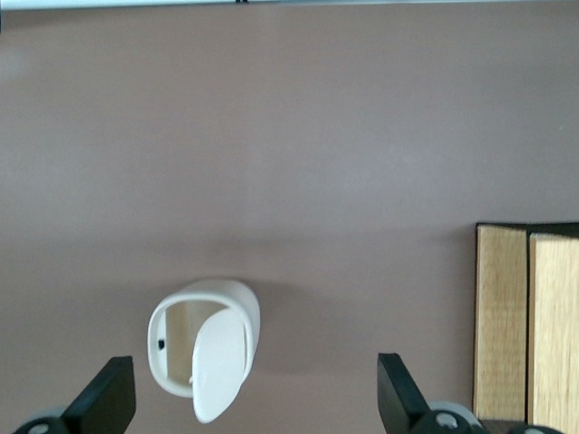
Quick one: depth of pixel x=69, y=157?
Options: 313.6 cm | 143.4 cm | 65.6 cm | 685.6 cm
65.6 cm
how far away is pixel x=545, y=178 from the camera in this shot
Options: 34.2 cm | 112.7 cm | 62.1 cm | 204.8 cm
62.1 cm
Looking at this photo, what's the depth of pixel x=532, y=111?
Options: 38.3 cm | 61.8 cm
61.8 cm
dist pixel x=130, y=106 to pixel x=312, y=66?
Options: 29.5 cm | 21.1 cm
29.5 cm
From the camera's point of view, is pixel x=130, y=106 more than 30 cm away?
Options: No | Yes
Yes
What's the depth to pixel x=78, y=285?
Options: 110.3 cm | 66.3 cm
66.3 cm
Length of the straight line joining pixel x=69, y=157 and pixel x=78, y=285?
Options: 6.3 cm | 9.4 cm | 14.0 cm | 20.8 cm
20.8 cm
